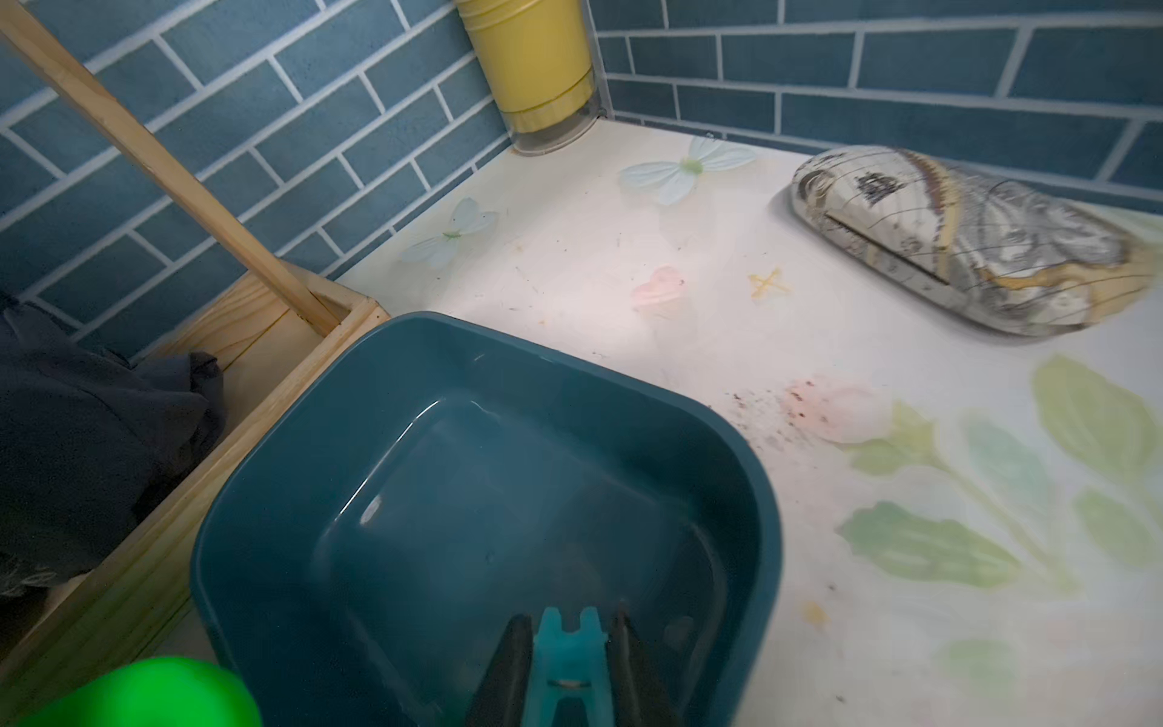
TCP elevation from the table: 3.4 inches.
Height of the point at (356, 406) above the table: 1.5 inches.
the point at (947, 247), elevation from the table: 1.3 inches.
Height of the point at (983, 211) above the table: 1.4 inches.
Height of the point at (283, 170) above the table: 3.5 inches.
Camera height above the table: 7.4 inches.
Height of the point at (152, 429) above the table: 2.3 inches.
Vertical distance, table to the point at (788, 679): 0.0 inches.
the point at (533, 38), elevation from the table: 3.6 inches.
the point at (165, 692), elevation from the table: 3.7 inches.
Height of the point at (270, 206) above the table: 2.8 inches.
